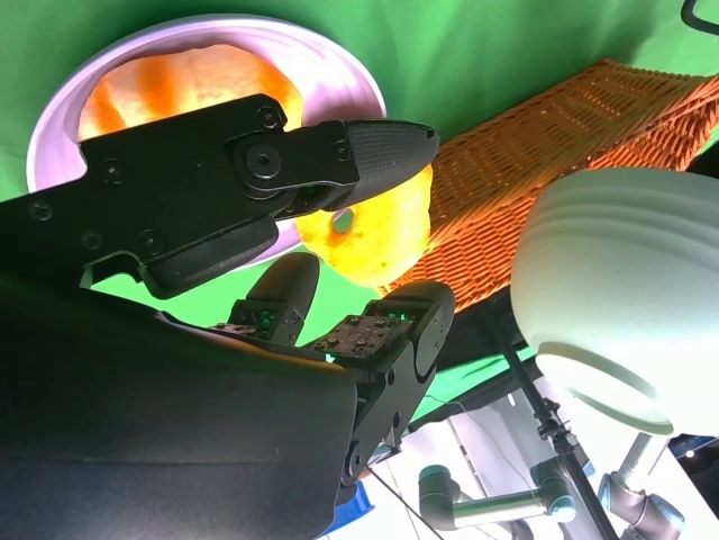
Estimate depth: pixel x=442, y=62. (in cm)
29.7 centimeters.
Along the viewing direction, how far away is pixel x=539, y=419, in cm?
Roughly 81.4 centimeters from the viewpoint.
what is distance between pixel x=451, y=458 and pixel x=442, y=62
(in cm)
That's roughly 168.4 centimeters.
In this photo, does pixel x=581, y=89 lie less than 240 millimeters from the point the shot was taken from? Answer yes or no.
no
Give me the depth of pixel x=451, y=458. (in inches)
It's 67.0 inches away.
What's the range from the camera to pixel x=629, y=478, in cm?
I'd estimate 134.7 centimeters.
